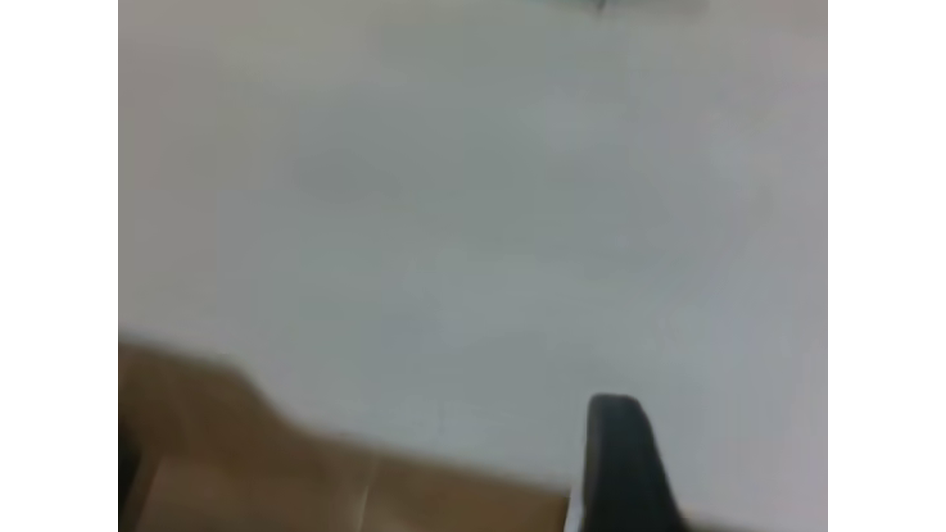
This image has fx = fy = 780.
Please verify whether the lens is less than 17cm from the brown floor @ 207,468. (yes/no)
no
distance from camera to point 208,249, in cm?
43.8
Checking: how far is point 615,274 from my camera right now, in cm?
43.8
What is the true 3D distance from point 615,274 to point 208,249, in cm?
22.9
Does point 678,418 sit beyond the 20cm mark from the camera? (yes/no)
yes
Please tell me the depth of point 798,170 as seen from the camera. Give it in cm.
46.0
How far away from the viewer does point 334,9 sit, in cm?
48.7
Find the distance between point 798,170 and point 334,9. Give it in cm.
29.6
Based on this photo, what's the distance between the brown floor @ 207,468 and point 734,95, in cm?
36.6
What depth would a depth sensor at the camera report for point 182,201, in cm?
44.7
